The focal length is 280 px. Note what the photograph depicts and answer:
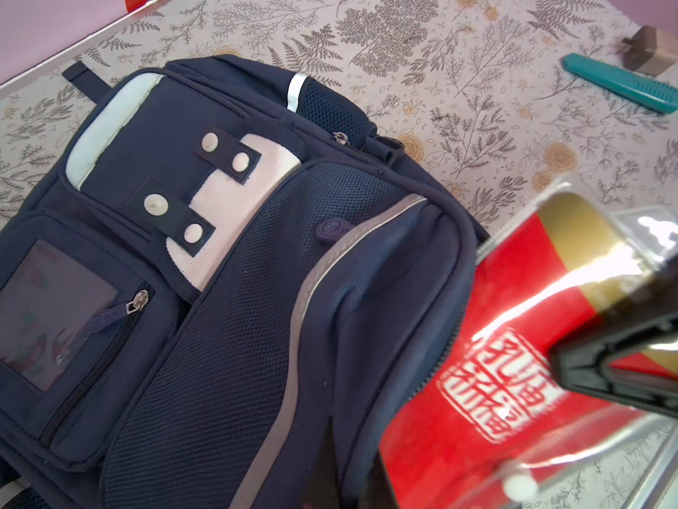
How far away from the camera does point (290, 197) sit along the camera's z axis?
0.632 feet

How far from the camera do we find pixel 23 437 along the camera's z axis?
0.624ft

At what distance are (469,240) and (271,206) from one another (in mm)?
133

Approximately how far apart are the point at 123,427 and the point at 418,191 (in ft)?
0.725

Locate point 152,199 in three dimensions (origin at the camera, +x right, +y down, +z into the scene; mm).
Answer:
(-136, -37, 216)

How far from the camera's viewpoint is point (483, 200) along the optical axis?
313 millimetres

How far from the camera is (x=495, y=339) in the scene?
0.108m

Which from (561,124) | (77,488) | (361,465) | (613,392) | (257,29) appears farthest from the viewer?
(257,29)

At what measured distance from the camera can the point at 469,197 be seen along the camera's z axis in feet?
1.027

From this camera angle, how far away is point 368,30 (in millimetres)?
374

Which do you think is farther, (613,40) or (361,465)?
(613,40)

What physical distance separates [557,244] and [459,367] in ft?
0.191

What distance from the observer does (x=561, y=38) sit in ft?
1.237

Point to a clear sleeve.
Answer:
(483, 374)

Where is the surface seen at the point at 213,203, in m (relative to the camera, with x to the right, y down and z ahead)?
(-0.096, -0.036, 0.224)

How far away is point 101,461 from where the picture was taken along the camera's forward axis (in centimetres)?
18.1

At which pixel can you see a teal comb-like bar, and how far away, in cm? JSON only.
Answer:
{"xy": [621, 83], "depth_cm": 34.6}

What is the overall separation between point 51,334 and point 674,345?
34.3cm

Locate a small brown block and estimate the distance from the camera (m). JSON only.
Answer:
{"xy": [650, 56], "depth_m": 0.347}

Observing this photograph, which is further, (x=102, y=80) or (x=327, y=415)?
(x=102, y=80)
